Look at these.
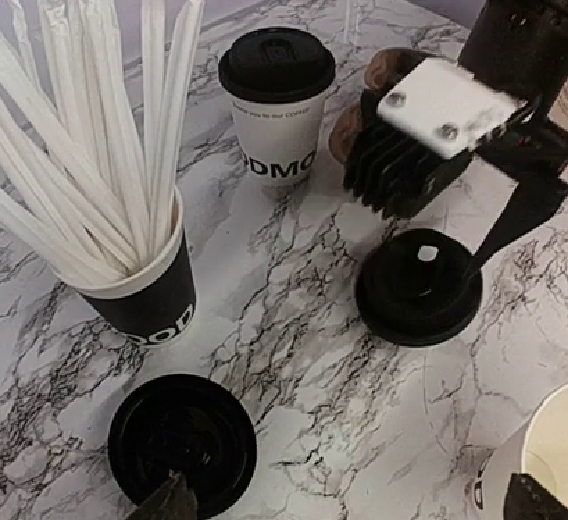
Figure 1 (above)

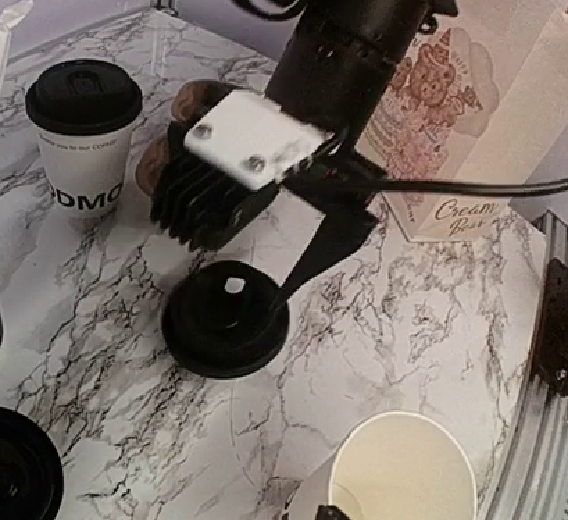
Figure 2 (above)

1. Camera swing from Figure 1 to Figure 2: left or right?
right
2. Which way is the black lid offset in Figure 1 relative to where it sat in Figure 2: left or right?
right
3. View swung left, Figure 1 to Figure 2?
no
